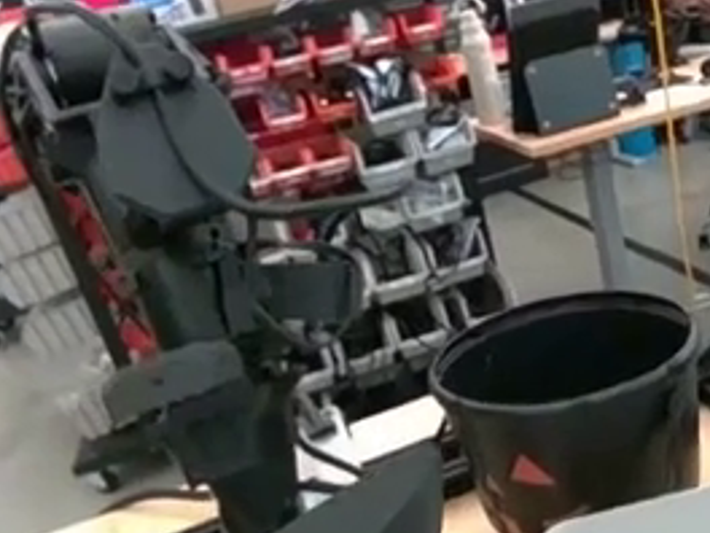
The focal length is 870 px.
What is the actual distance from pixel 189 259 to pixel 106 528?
412 mm

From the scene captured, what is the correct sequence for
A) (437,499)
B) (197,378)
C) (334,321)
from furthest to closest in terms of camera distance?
(334,321) > (197,378) > (437,499)

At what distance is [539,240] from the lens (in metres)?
3.698

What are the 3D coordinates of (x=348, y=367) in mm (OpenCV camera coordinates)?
(-9, 268, 2327)

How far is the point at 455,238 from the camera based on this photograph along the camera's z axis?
92.51 inches

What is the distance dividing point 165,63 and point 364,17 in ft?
5.991

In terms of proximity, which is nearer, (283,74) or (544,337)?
(544,337)

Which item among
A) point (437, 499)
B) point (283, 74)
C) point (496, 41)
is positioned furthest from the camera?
point (496, 41)

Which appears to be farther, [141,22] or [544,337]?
[544,337]

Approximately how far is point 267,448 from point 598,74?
197.7 centimetres

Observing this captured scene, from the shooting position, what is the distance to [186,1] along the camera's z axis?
2.186m

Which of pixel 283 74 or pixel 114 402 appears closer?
pixel 114 402

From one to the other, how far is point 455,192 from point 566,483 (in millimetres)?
1839

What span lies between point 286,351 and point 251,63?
5.881 ft

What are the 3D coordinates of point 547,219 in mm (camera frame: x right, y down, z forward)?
(889, -217, 3953)

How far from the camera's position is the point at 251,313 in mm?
461

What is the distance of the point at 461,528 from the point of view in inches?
24.51

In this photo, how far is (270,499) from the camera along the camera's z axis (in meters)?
0.454

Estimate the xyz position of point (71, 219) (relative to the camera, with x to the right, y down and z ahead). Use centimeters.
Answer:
(-75.9, -12.1, 261.1)

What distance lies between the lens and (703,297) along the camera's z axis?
9.305 feet

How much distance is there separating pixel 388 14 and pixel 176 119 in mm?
1859

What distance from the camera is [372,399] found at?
2.358 m

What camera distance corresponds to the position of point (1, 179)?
2699 mm
